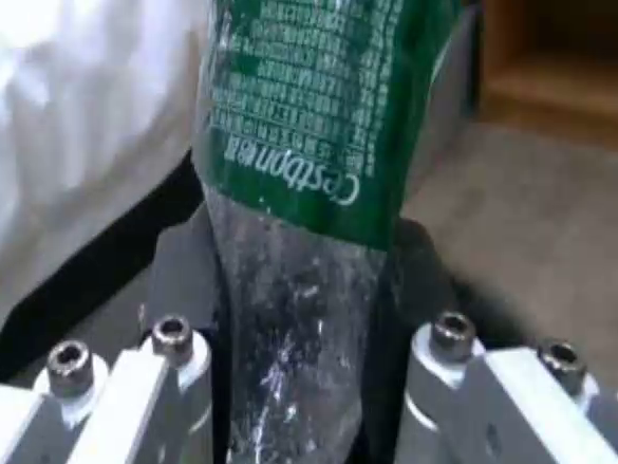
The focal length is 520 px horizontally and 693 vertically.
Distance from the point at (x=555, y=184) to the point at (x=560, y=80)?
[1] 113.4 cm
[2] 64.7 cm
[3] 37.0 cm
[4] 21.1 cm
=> 4
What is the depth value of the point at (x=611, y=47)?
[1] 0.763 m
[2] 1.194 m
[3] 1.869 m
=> 2
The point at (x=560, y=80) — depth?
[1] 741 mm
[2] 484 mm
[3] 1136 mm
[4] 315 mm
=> 3
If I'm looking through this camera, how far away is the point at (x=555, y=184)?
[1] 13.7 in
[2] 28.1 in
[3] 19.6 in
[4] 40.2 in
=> 4
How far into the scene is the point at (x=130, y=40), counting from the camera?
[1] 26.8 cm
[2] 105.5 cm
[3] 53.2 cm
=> 3
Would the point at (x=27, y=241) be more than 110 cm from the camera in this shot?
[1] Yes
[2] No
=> 2
